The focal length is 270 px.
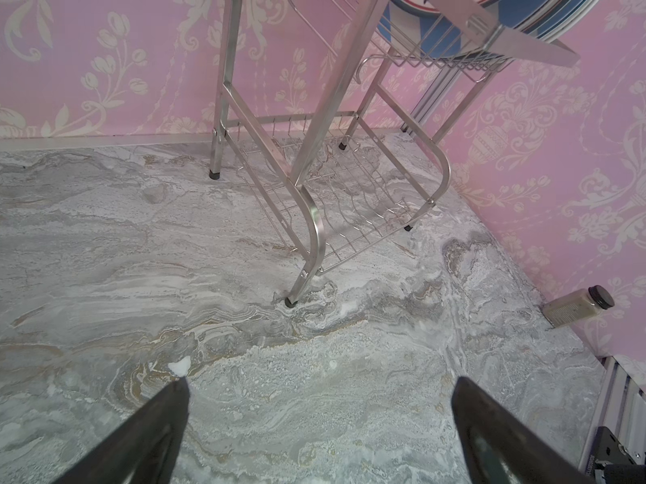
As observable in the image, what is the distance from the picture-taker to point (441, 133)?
454mm

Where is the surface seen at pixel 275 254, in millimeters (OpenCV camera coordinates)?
(-72, 17, 407)

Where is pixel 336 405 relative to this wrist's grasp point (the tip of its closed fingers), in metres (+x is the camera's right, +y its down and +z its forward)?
(0.018, 0.134, 0.236)

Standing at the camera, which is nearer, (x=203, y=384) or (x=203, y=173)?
(x=203, y=384)

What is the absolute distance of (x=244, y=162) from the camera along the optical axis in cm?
36.4

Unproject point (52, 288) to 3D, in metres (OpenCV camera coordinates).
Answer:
(-0.277, 0.044, 0.276)

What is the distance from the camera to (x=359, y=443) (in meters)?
0.32

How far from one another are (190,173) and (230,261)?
0.513 ft

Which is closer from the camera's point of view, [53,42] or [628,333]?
[53,42]

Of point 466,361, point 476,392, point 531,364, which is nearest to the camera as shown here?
point 476,392

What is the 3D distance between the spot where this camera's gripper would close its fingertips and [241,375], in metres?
0.25

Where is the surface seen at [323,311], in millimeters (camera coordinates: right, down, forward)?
(0, 92, 389)

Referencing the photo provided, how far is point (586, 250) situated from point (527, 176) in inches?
7.79

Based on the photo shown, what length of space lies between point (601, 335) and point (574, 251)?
19.1cm

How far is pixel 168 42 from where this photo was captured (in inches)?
14.19

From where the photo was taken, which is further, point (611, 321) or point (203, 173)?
point (611, 321)

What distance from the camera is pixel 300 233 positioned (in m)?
0.45

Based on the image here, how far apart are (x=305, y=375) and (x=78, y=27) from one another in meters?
0.46

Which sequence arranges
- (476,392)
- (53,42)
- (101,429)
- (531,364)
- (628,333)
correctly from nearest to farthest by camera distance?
(476,392) < (101,429) < (53,42) < (531,364) < (628,333)

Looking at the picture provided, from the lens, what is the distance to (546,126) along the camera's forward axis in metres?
0.62

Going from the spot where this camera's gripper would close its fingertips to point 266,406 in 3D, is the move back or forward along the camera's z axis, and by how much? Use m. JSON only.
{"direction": "forward", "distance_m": 0.205}

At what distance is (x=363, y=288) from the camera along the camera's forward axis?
1.444 ft

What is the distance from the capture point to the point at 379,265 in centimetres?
47.9

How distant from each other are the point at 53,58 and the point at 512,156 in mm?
873

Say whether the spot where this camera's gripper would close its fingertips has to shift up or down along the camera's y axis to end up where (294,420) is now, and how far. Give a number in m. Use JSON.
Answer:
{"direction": "down", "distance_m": 0.135}

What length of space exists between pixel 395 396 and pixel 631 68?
0.70 meters

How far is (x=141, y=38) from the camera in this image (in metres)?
0.34
